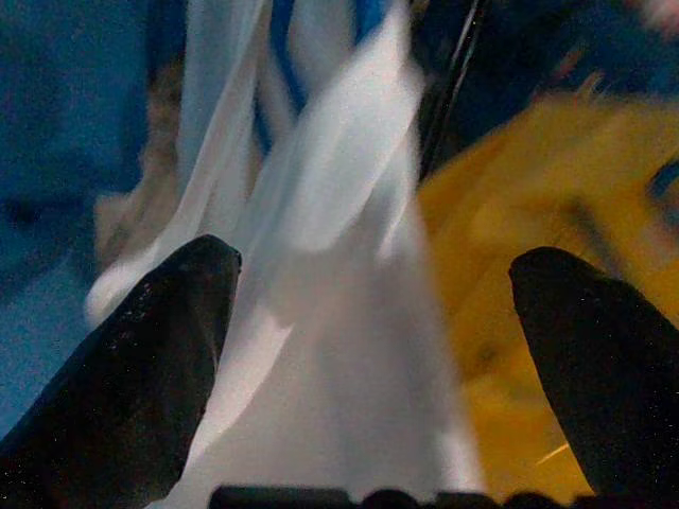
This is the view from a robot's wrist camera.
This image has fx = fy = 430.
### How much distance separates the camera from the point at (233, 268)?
9.9 cm.

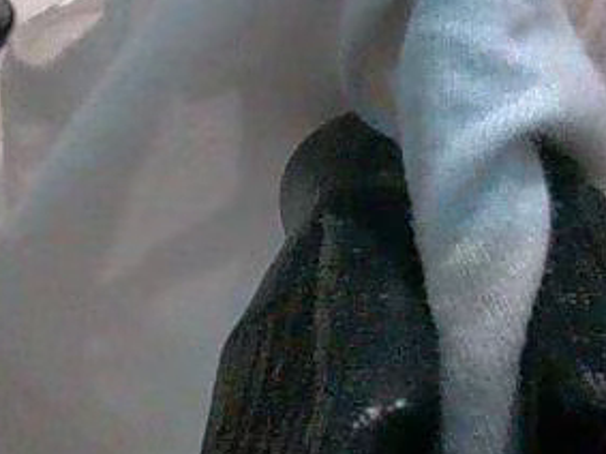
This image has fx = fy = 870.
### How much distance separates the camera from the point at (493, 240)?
6.1 cm.

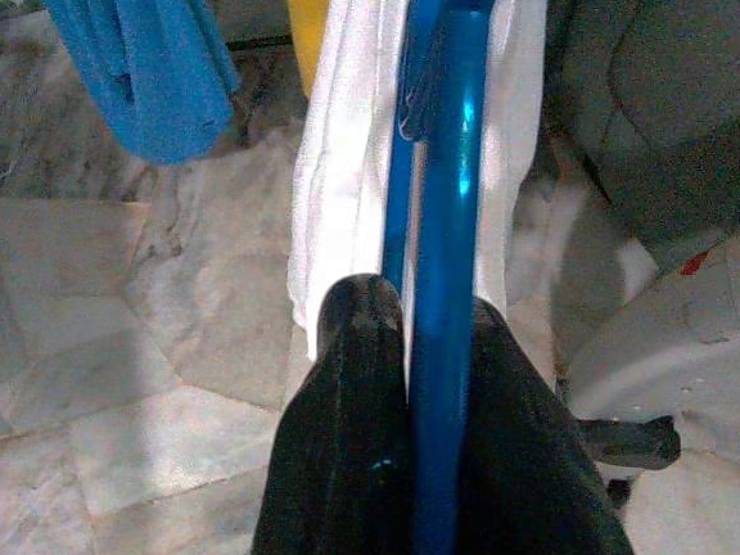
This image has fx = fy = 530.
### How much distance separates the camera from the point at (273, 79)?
117.1 cm.

